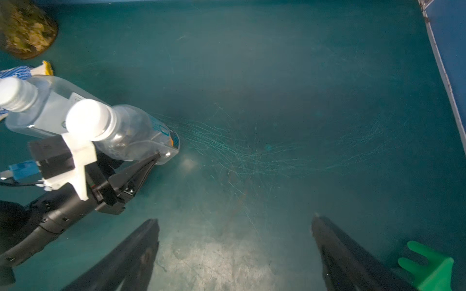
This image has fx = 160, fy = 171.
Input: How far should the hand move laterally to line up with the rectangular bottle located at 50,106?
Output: 27.2cm to the left
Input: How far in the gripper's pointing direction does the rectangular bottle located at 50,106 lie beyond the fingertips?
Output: Approx. 16.9cm
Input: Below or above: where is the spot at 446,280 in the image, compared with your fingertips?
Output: Below
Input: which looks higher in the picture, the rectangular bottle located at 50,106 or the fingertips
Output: The rectangular bottle located at 50,106
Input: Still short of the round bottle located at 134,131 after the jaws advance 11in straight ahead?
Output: No
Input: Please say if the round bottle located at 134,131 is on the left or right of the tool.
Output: Left
